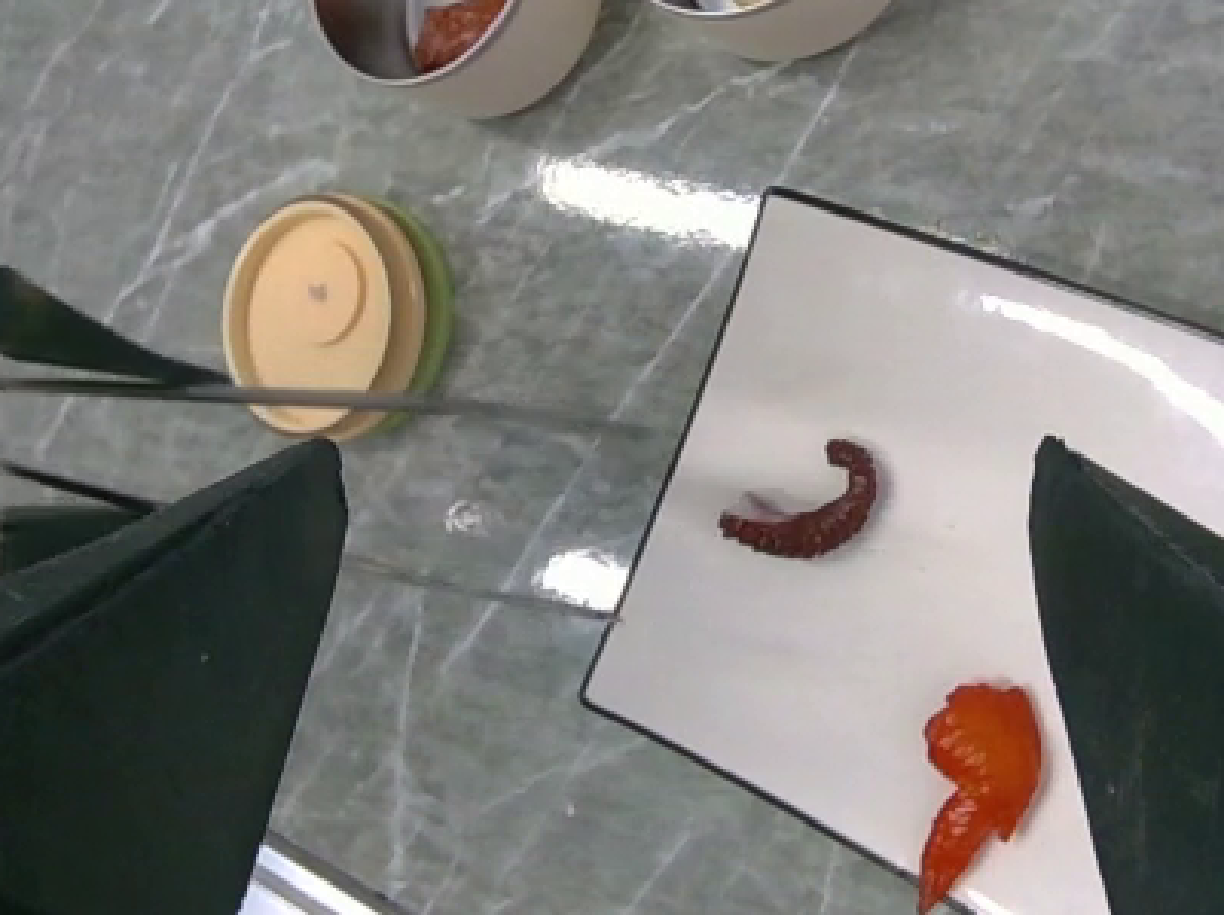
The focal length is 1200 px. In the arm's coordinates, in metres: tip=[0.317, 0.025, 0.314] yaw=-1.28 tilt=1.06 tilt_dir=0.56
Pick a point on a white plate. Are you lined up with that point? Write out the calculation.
White plate: pixel (798, 678)
Spot straight below the gripper: (1086, 475)
Gap right in the image ~ -0.104 m
Gap up in the image ~ -0.074 m
Image right, in the arm's axes = (cos(yaw), sin(yaw)) = (cos(-1.28), sin(-1.28)) = (0.287, -0.958)
Image up, in the arm's axes = (-sin(yaw), cos(yaw)) = (0.958, 0.287)
Move = gap right * image right + gap up * image up = -0.104 * (0.287, -0.958) + (-0.074) * (0.958, 0.287) = (-0.101, 0.078) m
New position = tip + move = (0.317, 0.025) + (-0.101, 0.078) = (0.216, 0.103) m
Length of the move = sqrt((-0.101)**2 + 0.078**2) = 0.128 m
Lined up (within 0.02 m)? 0.128 >= 0.02, so no
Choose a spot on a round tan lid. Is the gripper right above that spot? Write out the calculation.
Round tan lid: pixel (309, 297)
Spot straight below the gripper: (1086, 475)
Gap right in the image ~ -0.333 m
Gap up in the image ~ 0.080 m
Image right, in the arm's axes = (cos(yaw), sin(yaw)) = (cos(-1.28), sin(-1.28)) = (0.287, -0.958)
Image up, in the arm's axes = (-sin(yaw), cos(yaw)) = (0.958, 0.287)
Move = gap right * image right + gap up * image up = -0.333 * (0.287, -0.958) + 0.080 * (0.958, 0.287) = (-0.019, 0.342) m
New position = tip + move = (0.317, 0.025) + (-0.019, 0.342) = (0.298, 0.367) m
Length of the move = sqrt((-0.019)**2 + 0.342**2) = 0.343 m
Lined up (within 0.02 m)? 0.343 >= 0.02, so no
